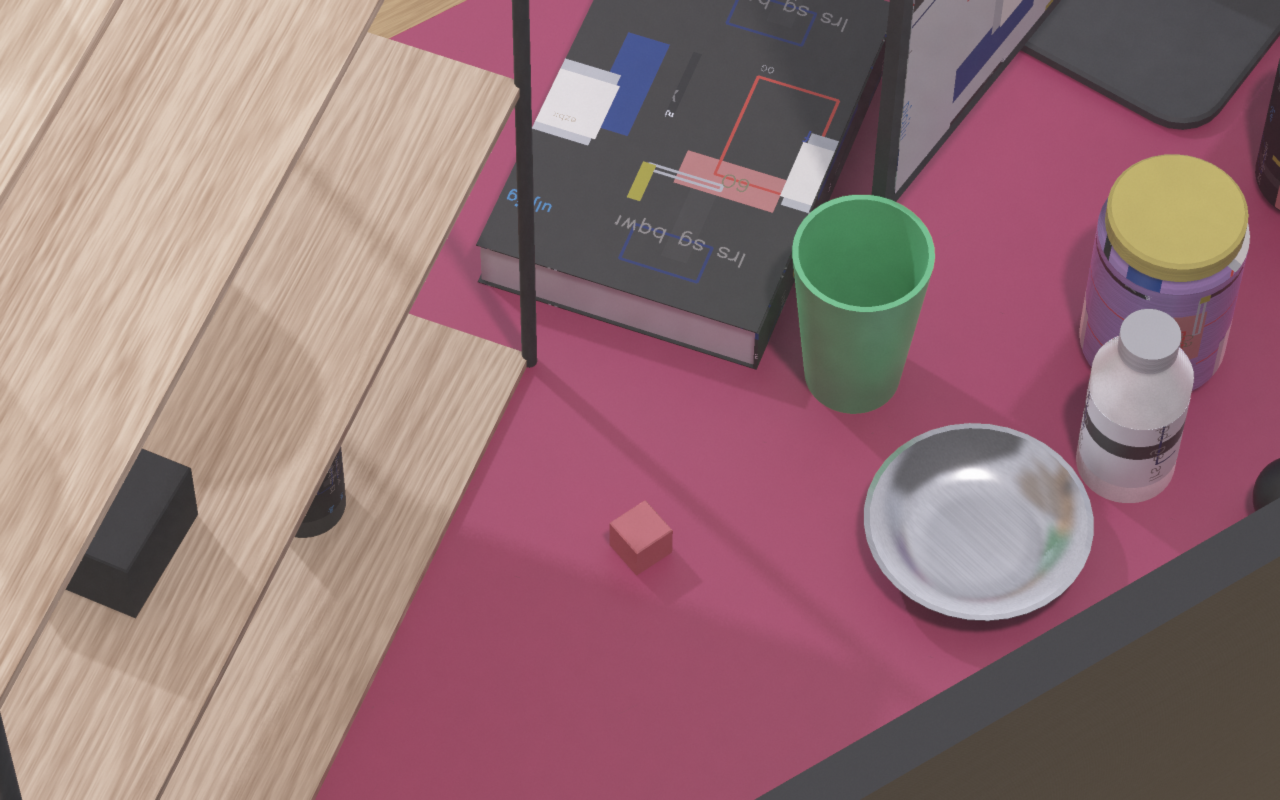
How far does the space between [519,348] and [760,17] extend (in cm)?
23.4

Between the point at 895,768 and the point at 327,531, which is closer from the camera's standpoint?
the point at 895,768

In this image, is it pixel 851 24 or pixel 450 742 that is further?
pixel 851 24

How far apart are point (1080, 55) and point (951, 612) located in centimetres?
36.8

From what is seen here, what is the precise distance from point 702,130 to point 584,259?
10.4 centimetres

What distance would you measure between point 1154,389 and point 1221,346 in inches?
4.16

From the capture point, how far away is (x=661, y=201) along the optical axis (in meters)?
2.21

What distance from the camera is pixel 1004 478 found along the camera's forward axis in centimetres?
215.3

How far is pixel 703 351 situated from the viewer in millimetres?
2200

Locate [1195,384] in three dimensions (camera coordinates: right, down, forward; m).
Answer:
(0.288, -0.008, 2.180)

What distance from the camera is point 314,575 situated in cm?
211.8

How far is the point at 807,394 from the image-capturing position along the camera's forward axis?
2.19 metres

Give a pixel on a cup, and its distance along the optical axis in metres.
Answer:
(859, 297), 2.179 metres

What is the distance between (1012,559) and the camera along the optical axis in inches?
83.85

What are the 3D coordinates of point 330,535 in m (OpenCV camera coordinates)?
(-0.157, 0.069, 2.131)

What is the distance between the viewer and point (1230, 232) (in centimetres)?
209.7

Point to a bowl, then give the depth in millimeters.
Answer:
(978, 521), 2142 millimeters

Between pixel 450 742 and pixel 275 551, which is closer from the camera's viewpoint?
pixel 275 551

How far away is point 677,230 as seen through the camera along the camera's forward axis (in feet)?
7.22
